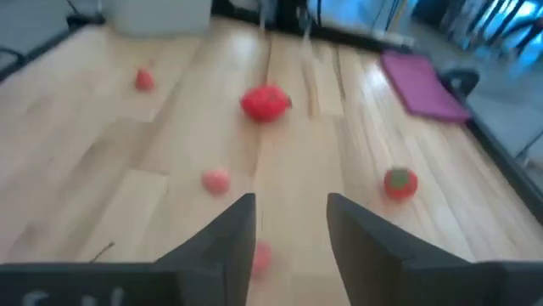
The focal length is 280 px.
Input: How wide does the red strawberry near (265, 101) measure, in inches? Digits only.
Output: 2.3
